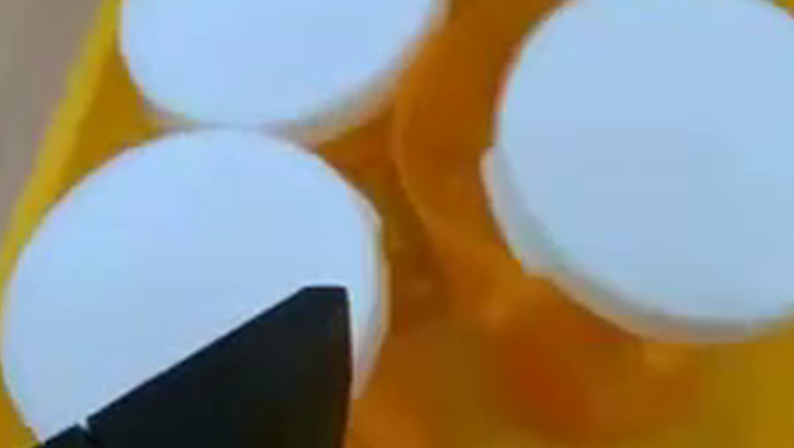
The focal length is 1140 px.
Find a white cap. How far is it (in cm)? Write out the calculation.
Position in the image: (211, 222)
Opposite edges: (4, 302), (377, 243)
Apparent size = √((377 - 4)² + (302 - 243)²) = 378 px
Physical size ≈ 4.5 cm
Distance from the camera = focal length · physical size / apparent size = 1140 · 4.5 / 378 = 13.6 cm
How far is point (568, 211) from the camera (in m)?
0.127
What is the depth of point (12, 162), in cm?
22.7
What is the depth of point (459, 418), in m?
0.183
